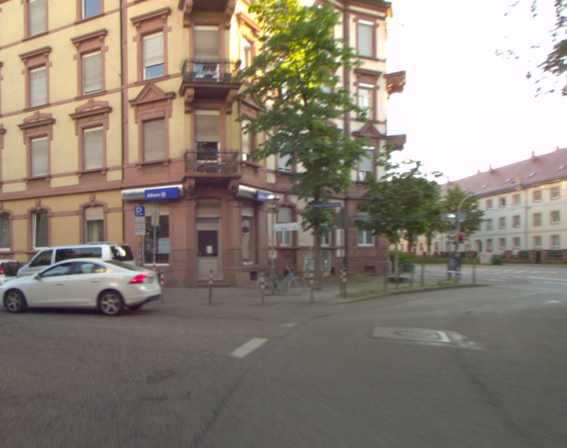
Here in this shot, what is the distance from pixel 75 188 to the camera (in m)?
18.9

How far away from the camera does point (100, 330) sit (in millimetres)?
8277

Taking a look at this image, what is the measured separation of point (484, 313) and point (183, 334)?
8.63m

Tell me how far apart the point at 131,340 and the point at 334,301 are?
28.1ft

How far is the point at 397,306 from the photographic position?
1429 centimetres

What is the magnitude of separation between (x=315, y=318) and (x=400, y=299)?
254 inches

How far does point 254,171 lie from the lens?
20.2 meters

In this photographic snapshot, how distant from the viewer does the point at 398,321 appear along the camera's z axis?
1113 centimetres

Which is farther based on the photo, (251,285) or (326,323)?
(251,285)

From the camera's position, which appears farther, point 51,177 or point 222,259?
point 51,177

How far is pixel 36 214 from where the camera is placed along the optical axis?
779 inches

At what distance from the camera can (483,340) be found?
913 cm

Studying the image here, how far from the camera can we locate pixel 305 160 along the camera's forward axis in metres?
14.5

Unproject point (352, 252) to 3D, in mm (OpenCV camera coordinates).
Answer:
(3569, 1662, 26297)

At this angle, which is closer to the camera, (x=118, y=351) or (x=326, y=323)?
(x=118, y=351)

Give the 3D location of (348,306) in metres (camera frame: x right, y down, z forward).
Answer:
(1.84, 2.57, 14.15)

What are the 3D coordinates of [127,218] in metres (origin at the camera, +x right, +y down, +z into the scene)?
(-6.90, -0.34, 18.06)

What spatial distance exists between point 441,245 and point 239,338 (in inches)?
3355

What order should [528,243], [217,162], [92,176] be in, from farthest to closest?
[528,243] > [92,176] > [217,162]

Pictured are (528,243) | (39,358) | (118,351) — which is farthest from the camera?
(528,243)

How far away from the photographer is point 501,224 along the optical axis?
73.8m

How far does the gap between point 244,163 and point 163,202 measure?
12.7 feet

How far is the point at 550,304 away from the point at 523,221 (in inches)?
2303
